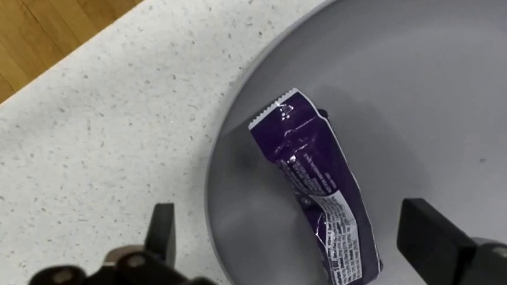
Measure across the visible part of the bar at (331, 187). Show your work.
Physical span ≈ 3.6 cm
Edges: (298, 203), (353, 177)
Apparent span = sqrt((353 - 298)^2 + (203 - 177)^2) = 61 px
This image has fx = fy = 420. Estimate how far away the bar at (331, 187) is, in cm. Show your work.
Distance = focal length * physical span / apparent span = 420 * 3.6 / 61 = 24.8 cm
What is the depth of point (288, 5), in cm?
22.5
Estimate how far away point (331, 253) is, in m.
0.254
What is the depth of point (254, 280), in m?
0.294
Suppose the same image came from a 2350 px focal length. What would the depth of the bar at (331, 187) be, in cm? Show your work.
Distance = focal length * physical span / apparent span = 2350 * 3.6 / 61 = 138.7 cm
